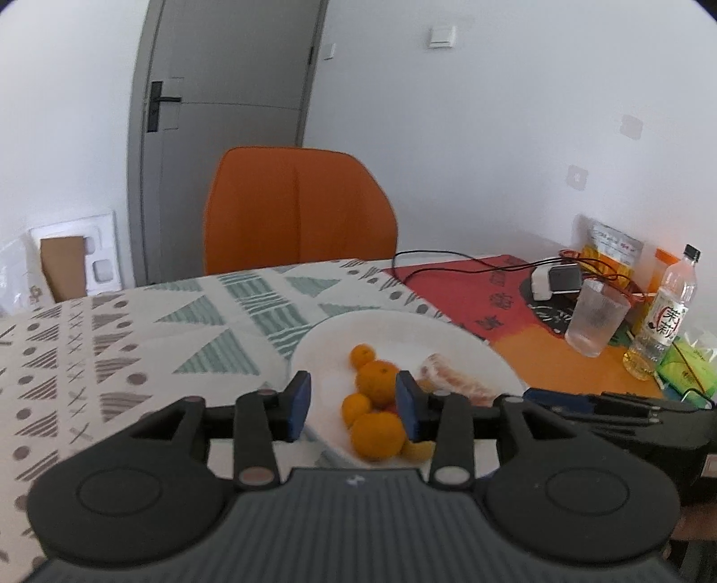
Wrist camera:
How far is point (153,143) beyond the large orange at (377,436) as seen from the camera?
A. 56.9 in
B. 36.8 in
B. 36.8 in

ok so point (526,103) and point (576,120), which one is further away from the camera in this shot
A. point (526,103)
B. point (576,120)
A. point (526,103)

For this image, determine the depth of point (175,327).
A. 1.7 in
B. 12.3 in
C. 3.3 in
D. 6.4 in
B. 12.3 in

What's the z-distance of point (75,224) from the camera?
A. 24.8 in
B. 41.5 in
B. 41.5 in

